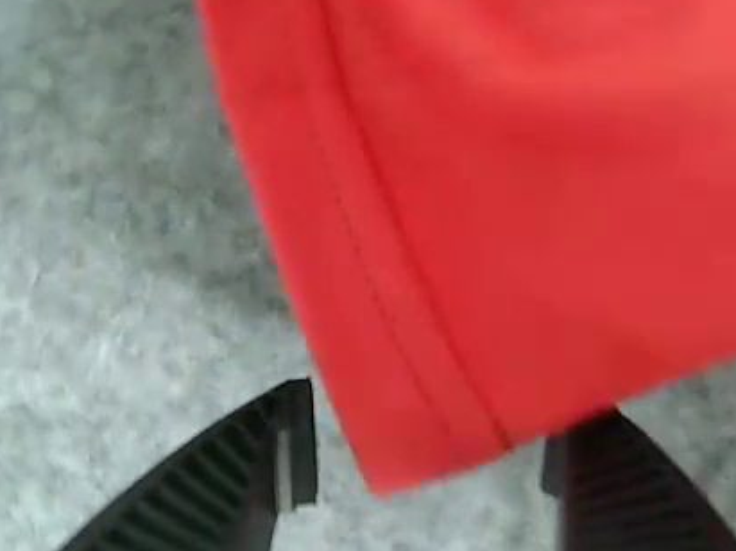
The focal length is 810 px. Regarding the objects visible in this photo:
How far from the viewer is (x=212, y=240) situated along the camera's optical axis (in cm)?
13.7

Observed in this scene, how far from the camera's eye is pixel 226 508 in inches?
4.00

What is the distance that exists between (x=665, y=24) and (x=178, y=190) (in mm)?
79

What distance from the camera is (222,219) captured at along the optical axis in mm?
135

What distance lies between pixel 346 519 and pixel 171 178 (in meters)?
0.070

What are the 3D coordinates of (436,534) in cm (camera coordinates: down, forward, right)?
(4.8, 15.0, 1.3)

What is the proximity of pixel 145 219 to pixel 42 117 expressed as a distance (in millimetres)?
23

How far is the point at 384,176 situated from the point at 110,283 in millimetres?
54

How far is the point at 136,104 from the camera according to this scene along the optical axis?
0.131m

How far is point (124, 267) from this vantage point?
5.50 inches

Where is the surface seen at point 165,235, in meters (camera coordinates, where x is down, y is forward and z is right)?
(-0.007, 0.137, -0.034)

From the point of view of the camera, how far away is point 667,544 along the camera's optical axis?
0.091m

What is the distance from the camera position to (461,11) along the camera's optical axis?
0.112 m

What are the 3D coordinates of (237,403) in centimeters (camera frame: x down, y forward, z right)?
(2.3, 14.6, -2.4)

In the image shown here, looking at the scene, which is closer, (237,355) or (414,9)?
(414,9)

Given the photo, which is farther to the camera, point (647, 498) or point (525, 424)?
point (525, 424)

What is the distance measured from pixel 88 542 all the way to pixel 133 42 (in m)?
0.077

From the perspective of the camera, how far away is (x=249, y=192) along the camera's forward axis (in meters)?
0.134

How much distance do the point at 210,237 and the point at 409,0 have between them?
51 mm

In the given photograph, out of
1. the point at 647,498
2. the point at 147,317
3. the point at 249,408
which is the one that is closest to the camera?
the point at 647,498

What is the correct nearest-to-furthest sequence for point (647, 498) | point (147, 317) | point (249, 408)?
1. point (647, 498)
2. point (249, 408)
3. point (147, 317)

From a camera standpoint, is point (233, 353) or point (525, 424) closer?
point (525, 424)

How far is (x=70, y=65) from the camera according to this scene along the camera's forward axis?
0.427 feet
